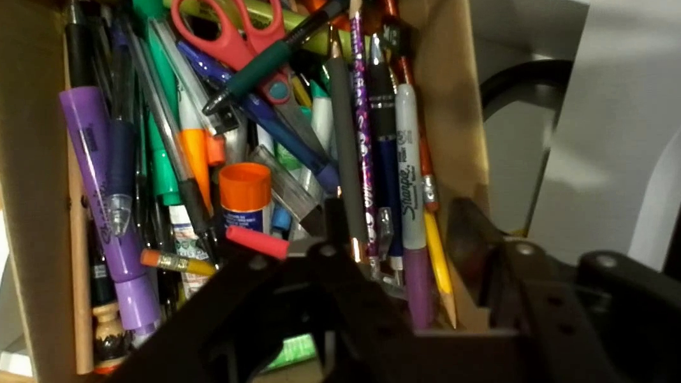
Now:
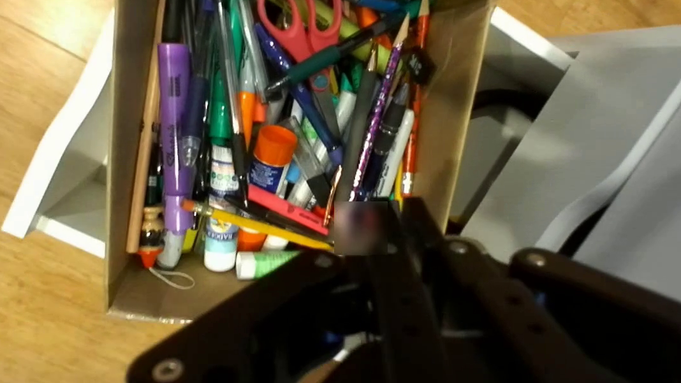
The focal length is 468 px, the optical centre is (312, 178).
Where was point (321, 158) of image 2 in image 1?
[311, 189]
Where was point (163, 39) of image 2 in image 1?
[72, 91]
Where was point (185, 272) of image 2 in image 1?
hidden
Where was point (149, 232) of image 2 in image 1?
[107, 341]
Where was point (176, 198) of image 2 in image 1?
[127, 284]
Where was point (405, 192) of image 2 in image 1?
[431, 200]
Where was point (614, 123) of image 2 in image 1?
out of view
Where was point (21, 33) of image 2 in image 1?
hidden
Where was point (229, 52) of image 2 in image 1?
[156, 87]
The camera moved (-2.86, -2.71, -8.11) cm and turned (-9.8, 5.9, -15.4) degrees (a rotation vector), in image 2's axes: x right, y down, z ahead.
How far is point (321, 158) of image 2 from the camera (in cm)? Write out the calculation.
In image 1: (311, 189)
Lens distortion: small
With the camera's turn undone = (311, 189) rotated by (9.8, -5.9, 15.4) degrees = (271, 102)
Disparity in y = 102 - 158 = -56 px
Pixels from centre = 102 - 178 = -76 px
Depth = (focal length * move down - pixels from centre * move ahead) / disparity = (468 * (-2.71) - (-76) * (-8.11)) / (-56) = (-1268.28 - 616.36) / (-56) = -1884.64 / (-56) = 33.7 cm
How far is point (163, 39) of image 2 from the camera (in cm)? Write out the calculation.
In image 1: (72, 91)
Lens distortion: small
With the camera's turn undone = (72, 91) rotated by (9.8, -5.9, 15.4) degrees = (38, -80)
Disparity in x = 38 - 163 = -125 px
Pixels from centre = 38 - 312 = -274 px
Depth = (focal length * move right - pixels from centre * move ahead) / disparity = (468 * (-2.86) - (-274) * (-8.11)) / (-125) = (-1338.48 - 2222.14) / (-125) = -3560.62 / (-125) = 28.5 cm
